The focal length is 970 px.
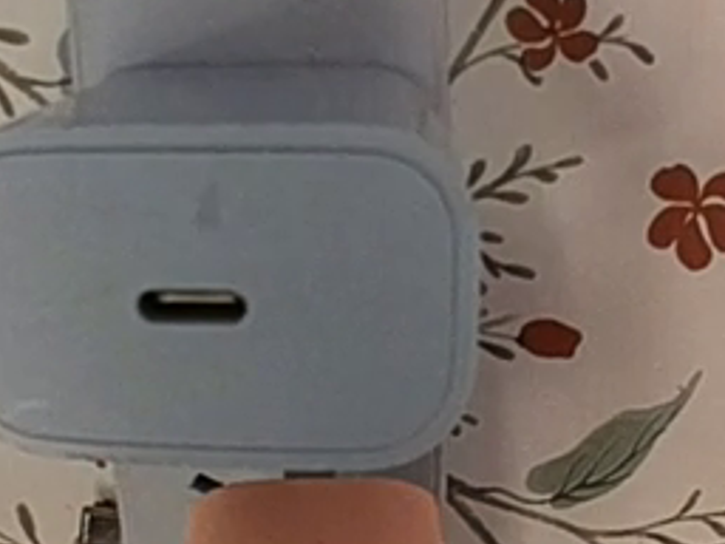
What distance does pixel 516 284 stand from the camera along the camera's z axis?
144mm

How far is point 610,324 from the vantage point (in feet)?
0.478

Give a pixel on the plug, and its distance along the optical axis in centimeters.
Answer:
[205,301], 7.1 centimeters

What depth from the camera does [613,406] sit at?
150 mm

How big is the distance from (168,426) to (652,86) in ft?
0.299

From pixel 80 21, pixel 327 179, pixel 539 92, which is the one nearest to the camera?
pixel 327 179

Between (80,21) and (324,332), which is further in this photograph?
(80,21)

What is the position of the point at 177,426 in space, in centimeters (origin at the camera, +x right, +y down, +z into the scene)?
(-1.4, 1.2, 7.5)

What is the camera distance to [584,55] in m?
0.133

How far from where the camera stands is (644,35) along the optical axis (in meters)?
0.132

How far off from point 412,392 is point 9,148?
0.035 m

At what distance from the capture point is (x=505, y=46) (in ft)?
0.435

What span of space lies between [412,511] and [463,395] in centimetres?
2.3

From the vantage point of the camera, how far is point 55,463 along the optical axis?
0.507 feet

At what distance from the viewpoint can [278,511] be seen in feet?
0.294

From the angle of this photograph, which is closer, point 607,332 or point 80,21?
point 80,21

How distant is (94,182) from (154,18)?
0.141 feet

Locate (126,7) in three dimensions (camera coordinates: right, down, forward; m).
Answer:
(-0.027, -0.030, 0.105)
